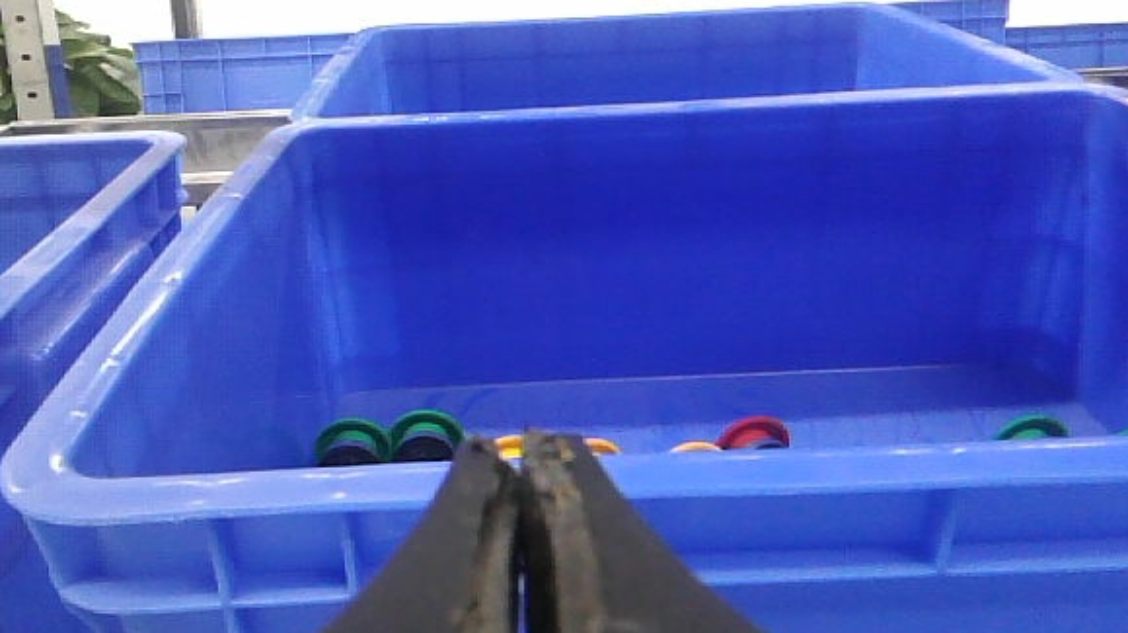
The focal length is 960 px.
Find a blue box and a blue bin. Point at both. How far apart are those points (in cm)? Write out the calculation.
Blue box: pixel (815, 49), depth ≈ 75.6 cm
Blue bin: pixel (195, 74), depth ≈ 140.2 cm
Offset across the image ≈ 71.0 cm
Depth offset = 140.2 − 75.6 = 64.6 cm
Total distance = √(offset across the image² + depth offset²) = √(71.0² + 64.6²) = 96.0 cm
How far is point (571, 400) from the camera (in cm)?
52.8
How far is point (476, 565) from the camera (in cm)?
8.2
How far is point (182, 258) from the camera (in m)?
0.33
